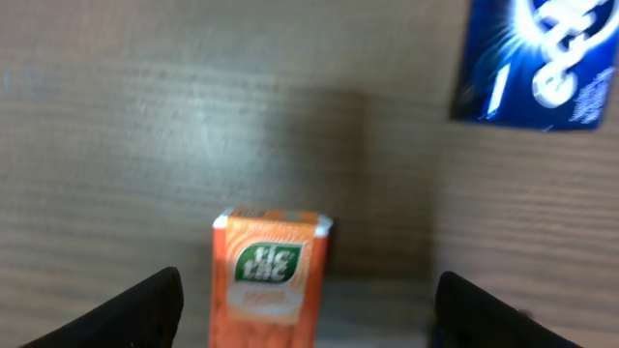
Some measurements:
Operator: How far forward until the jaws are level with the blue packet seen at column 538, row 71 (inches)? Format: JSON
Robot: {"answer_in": 1.6}
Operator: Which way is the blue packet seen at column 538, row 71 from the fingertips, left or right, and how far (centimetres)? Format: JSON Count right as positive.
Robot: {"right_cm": 7.4}
